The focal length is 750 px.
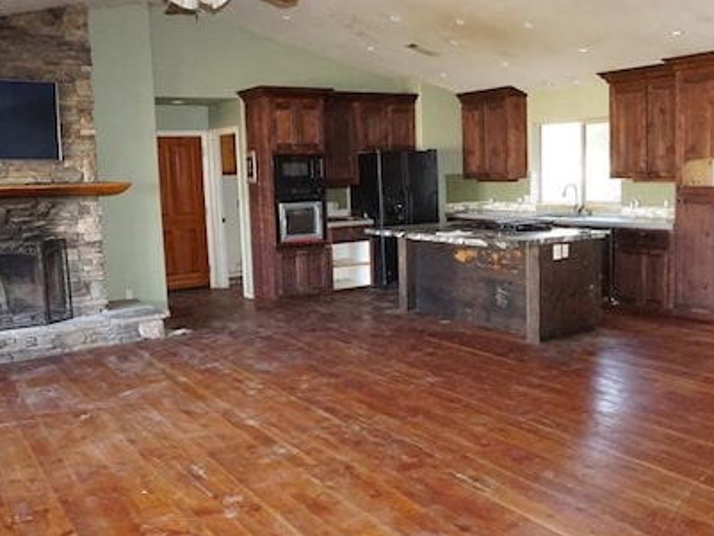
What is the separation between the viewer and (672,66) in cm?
695

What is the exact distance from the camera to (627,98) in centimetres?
756

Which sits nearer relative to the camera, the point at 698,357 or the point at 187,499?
the point at 187,499

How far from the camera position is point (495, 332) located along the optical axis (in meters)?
6.57

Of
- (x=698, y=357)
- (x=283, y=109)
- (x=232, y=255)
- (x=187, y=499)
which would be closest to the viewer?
(x=187, y=499)

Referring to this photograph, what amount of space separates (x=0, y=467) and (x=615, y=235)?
597 cm

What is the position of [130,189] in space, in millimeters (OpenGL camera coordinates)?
(-2263, 789, -7698)

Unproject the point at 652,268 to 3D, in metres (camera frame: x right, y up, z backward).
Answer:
(2.95, 0.00, -7.28)

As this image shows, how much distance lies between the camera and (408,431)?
4254 millimetres

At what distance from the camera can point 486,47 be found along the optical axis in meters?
7.81

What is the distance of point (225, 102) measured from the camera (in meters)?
9.35

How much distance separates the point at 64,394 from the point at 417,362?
252 cm

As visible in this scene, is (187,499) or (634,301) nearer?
(187,499)

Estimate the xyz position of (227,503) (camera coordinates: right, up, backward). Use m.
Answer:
(-0.59, -1.07, -3.46)

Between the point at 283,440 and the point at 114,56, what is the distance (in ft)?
16.0

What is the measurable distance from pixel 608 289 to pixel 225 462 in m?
5.12

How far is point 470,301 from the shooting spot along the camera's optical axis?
22.4 ft

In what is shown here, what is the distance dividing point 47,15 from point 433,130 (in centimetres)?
482

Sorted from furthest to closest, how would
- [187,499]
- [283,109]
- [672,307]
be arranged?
[283,109]
[672,307]
[187,499]

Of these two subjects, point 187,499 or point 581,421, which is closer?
point 187,499

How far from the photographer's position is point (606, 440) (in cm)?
396

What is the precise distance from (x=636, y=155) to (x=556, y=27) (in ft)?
5.47

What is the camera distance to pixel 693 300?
6.95 meters
